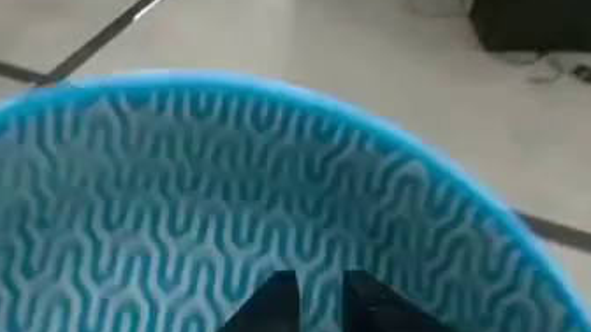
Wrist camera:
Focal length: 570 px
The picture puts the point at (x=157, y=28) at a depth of 7.5 ft.
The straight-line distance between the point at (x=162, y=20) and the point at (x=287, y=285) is 7.8 ft.
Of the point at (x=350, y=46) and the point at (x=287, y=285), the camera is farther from the point at (x=350, y=46).
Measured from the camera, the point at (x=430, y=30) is 7.7 ft away.
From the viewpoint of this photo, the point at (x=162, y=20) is 7.7 ft away.
